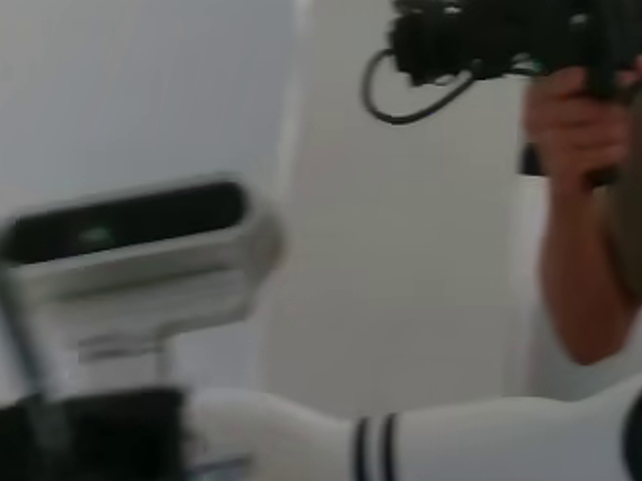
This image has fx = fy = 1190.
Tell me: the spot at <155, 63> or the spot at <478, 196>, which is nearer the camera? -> Looks like the spot at <155, 63>.
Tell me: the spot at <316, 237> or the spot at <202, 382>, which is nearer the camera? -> Looks like the spot at <202, 382>.
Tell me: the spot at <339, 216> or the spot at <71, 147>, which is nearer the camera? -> Looks like the spot at <71, 147>.
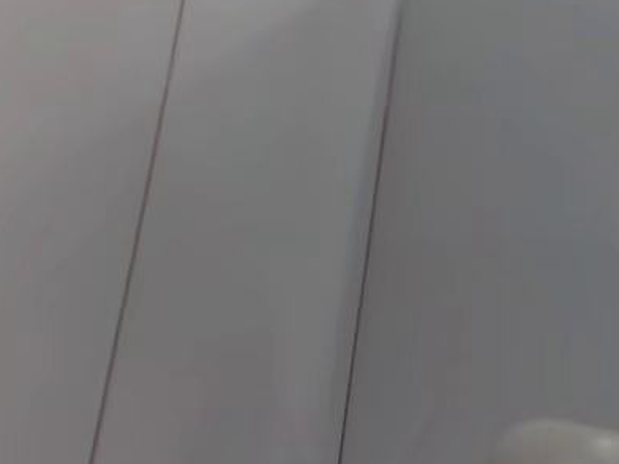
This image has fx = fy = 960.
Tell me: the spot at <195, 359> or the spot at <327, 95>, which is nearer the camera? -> Looks like the spot at <195, 359>.
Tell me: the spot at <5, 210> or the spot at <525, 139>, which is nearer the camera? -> Looks like the spot at <5, 210>.
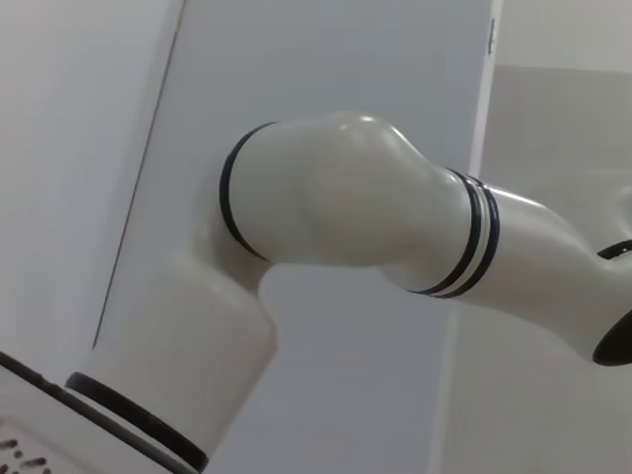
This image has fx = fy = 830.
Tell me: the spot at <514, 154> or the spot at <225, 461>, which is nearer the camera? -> Looks like the spot at <225, 461>.
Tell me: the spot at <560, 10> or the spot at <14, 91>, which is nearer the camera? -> Looks like the spot at <14, 91>.
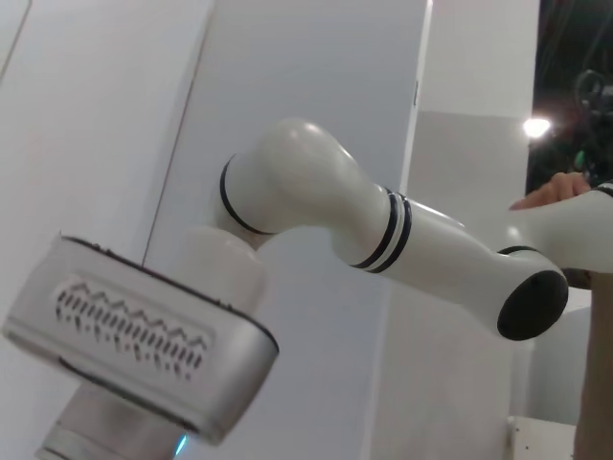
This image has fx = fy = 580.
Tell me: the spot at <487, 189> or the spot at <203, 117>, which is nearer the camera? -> Looks like the spot at <203, 117>.
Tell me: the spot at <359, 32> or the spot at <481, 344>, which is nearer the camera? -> Looks like the spot at <359, 32>.
